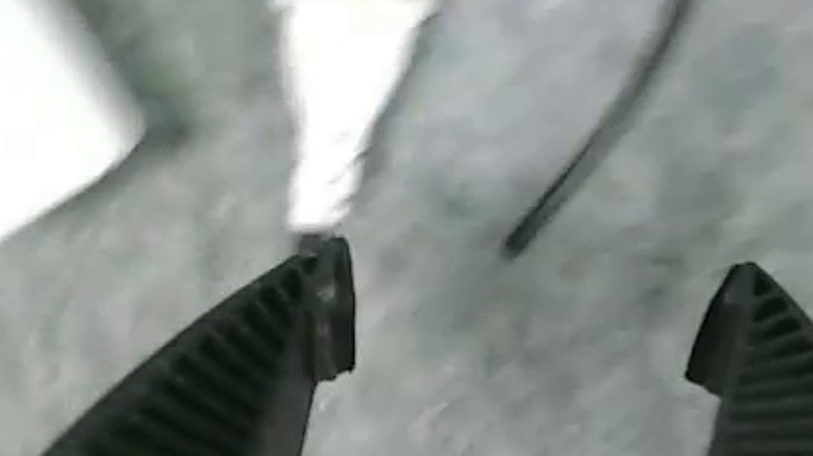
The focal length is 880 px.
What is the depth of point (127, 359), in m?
0.160
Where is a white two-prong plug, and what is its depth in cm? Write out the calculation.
Position in the image: (348, 22)
Endpoints: (280, 33), (397, 84)
Size in pixels = √((397 - 280)² + (84 - 33)²) = 128 px
Real size ≈ 2.2 cm
Depth = focal length × real size / size in pixels = 880 × 2.2 / 128 = 15.1 cm
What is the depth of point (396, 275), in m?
0.164
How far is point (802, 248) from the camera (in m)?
0.176
